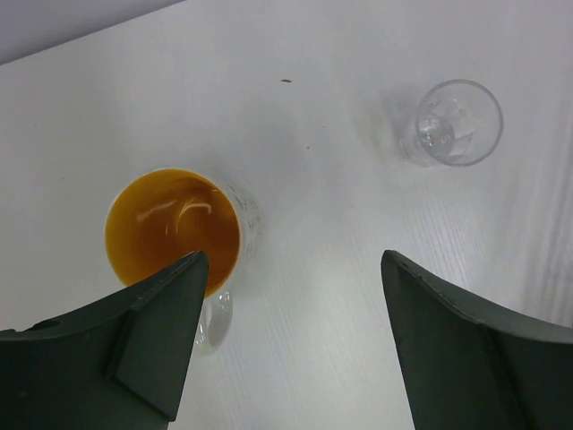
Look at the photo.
i need the depth for the orange-inside mug at (173, 228)
Measure in centimetres.
Around 31.8 cm.
Quick sanity check: the spot at pixel (542, 199) more than 15 cm out from the camera? Yes or no?
yes
nearer the camera? the spot at pixel (357, 125) or the spot at pixel (498, 141)
That would be the spot at pixel (498, 141).
Guess how far the spot at pixel (522, 30) is from the lens. Measure in centimetres.
The camera is 31.8 cm from the spot at pixel (522, 30).
